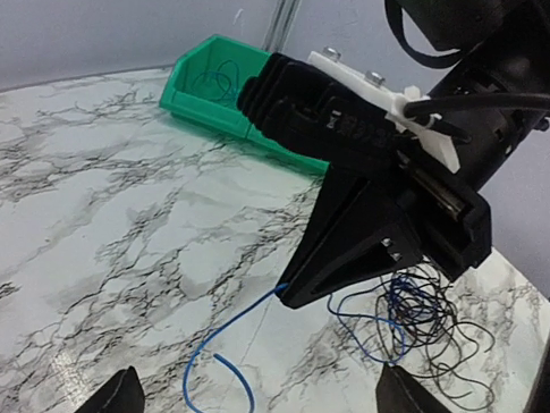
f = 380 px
Point column 464, row 357 appears at a camera distance of 13.8 inches.
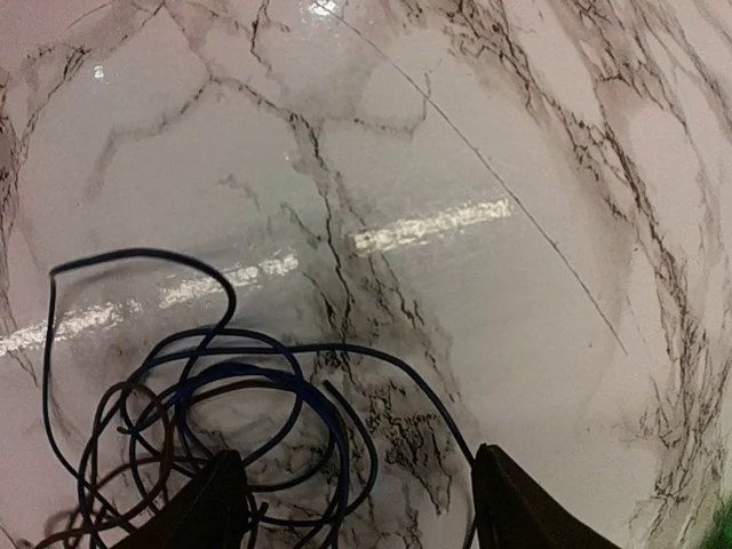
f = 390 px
Point column 666, row 291 appears at a camera distance of 4.7 inches.
